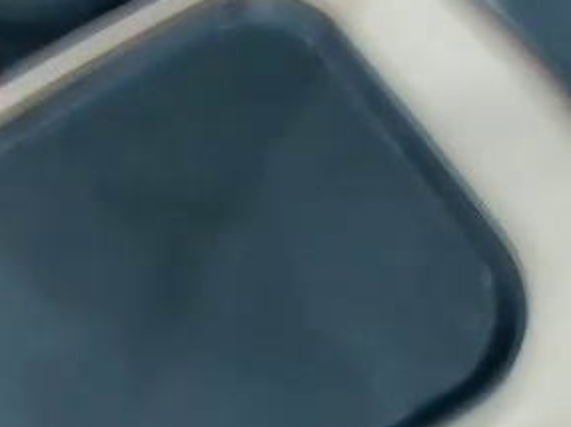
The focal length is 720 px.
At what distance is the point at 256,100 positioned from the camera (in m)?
0.393

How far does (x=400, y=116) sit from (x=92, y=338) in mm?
193

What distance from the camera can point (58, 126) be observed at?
395mm

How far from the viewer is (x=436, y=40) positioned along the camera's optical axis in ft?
1.336

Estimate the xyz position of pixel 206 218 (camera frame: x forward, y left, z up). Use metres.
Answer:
(0.366, 0.040, -0.002)

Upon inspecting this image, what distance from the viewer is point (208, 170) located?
0.378 metres

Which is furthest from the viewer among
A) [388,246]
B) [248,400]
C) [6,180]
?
[6,180]

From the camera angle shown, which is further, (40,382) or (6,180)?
(6,180)

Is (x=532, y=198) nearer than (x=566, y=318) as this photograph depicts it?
No

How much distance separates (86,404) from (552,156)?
274mm

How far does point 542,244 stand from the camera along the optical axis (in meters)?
0.355

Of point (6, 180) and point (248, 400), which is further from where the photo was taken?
point (6, 180)

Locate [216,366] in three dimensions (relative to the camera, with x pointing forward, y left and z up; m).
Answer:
(0.335, 0.032, -0.072)

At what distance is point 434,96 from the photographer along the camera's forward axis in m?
0.392

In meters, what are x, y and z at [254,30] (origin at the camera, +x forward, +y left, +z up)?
(0.413, 0.017, 0.107)

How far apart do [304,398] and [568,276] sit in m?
0.147

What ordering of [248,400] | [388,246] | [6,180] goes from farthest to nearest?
[6,180]
[388,246]
[248,400]

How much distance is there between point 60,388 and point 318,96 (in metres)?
0.204

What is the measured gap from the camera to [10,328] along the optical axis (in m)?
0.348

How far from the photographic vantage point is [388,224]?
1.180 feet

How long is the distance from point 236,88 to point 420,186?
0.373ft

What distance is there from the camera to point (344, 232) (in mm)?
359

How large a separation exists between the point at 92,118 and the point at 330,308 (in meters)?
0.171
